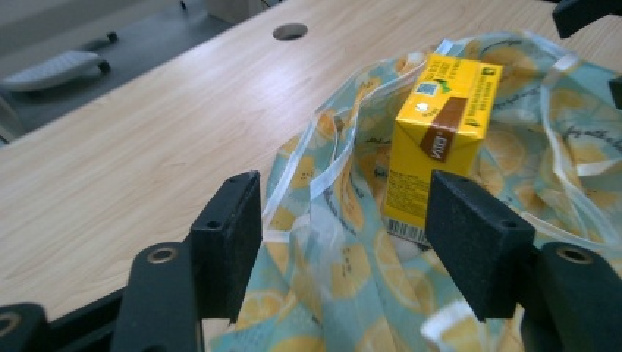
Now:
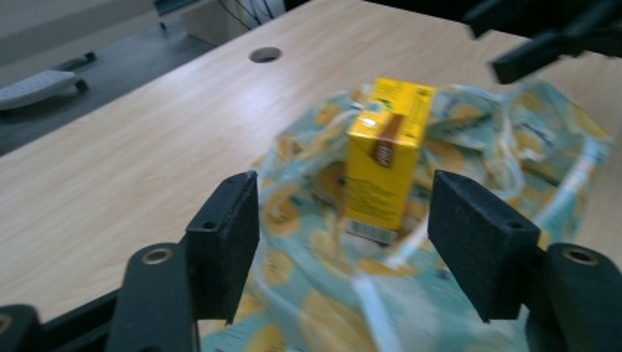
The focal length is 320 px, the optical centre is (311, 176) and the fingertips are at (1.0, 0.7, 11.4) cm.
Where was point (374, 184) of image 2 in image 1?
[421, 179]
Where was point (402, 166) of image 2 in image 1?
[459, 160]
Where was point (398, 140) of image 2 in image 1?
[457, 128]
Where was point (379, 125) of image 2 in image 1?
[433, 110]
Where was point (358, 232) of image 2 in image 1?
[394, 231]
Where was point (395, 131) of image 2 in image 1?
[454, 118]
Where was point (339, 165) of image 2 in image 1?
[377, 152]
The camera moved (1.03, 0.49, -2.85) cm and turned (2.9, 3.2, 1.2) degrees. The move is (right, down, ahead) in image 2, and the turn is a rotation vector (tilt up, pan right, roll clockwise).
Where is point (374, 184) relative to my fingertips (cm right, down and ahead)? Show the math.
Match in image 1: (421, 179)
Lens distortion: small
With the camera's turn undone = (421, 179) rotated by (-2.9, -3.2, -1.2) degrees = (402, 193)
Shift in x = 402 − 374 = 28 px
Pixels from centre = 402 − 311 = 91 px
Depth = (focal length × move right − pixels from centre × move ahead) / shift = (320 × 1.03 − 91 × (-2.85)) / 28 = (329.6 − (-259.35)) / 28 = 588.95 / 28 = 21.0 cm
Right of the camera = (x − centre x) × depth / focal length = (374 − 311) × 21.0 / 320 = 4.1 cm
Down from the camera = (y − centre y) × depth / focal length = (184 − 176) × 21.0 / 320 = 0.5 cm
From the fingertips = (right, down, depth) − fingertips = (4.1, 0.5, 21.0) − (1.0, 0.7, 11.4) = (3.1, -0.2, 9.6) cm
Between the fingers? no
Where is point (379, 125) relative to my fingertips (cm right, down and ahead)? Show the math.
Match in image 1: (433, 110)
Lens distortion: small
With the camera's turn undone = (433, 110) rotated by (-2.9, -3.2, -1.2) degrees = (411, 126)
Shift in x = 411 − 379 = 32 px
Pixels from centre = 411 − 311 = 100 px
Depth = (focal length × move right − pixels from centre × move ahead) / shift = (320 × 1.03 − 100 × (-2.85)) / 32 = (329.6 − (-285)) / 32 = 614.6 / 32 = 19.2 cm
Right of the camera = (x − centre x) × depth / focal length = (379 − 311) × 19.2 / 320 = 4.1 cm
Down from the camera = (y − centre y) × depth / focal length = (125 − 176) × 19.2 / 320 = -3.1 cm
From the fingertips = (right, down, depth) − fingertips = (4.1, -3.1, 19.2) − (1.0, 0.7, 11.4) = (3.1, -3.8, 7.8) cm
Between the fingers? no
